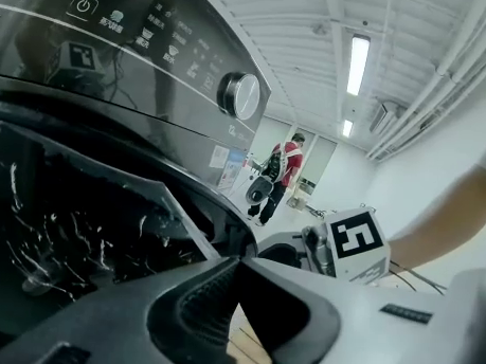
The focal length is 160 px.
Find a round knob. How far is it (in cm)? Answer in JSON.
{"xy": [241, 92], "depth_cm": 19.2}
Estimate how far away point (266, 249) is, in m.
0.227
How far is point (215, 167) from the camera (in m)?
0.244
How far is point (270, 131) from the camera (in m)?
5.567
